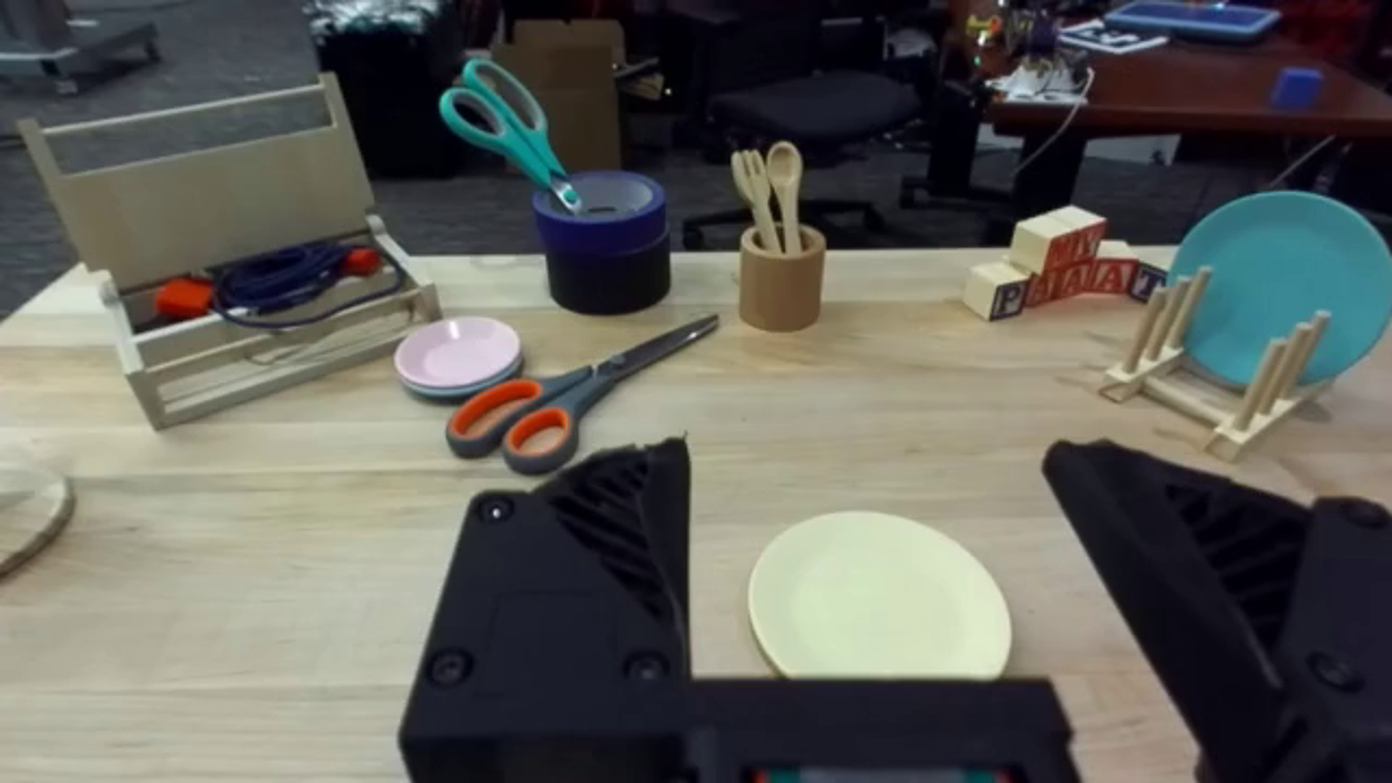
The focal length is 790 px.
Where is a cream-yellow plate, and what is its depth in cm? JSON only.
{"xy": [877, 601], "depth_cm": 36.3}
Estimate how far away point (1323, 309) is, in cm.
44.1
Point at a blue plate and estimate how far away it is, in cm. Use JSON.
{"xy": [1293, 249], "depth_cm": 45.0}
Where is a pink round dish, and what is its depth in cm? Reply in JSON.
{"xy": [457, 351], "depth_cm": 52.7}
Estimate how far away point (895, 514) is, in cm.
41.5
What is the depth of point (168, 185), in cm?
51.3
